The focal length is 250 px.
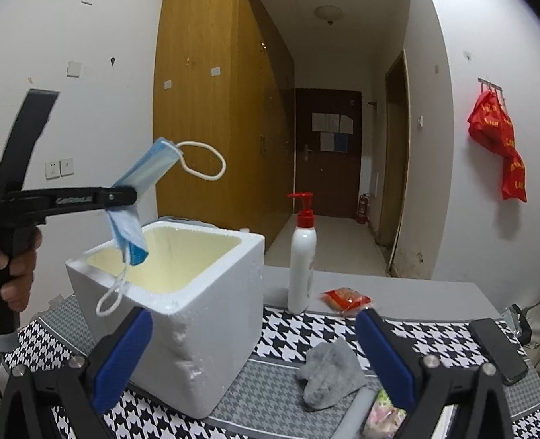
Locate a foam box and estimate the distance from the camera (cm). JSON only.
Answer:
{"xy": [188, 326], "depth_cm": 15.6}

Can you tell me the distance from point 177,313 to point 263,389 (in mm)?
177

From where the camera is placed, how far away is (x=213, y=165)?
4.733ft

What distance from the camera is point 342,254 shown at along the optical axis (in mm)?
2497

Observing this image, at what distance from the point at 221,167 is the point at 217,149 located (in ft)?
0.382

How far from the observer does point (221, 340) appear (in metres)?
0.207

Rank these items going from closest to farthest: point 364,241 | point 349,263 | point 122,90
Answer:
point 122,90 < point 349,263 < point 364,241

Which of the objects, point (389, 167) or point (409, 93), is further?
point (389, 167)

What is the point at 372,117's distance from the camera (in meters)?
3.281

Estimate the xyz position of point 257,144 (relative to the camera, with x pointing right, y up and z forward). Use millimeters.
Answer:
(-92, 603, 1906)

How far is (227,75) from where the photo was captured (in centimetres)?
127.2

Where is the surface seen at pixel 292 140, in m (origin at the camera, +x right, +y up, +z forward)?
(0.347, 1.194, 3.531)

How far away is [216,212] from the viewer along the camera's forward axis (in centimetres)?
152.6

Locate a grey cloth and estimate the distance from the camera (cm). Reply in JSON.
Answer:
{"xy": [327, 373], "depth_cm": 23.5}

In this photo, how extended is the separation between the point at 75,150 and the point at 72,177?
0.454 feet

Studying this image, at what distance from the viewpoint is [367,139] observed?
11.262 feet

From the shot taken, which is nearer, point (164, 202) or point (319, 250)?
point (164, 202)

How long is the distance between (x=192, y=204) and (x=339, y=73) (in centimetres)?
322.7

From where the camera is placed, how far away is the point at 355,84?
10.616 ft
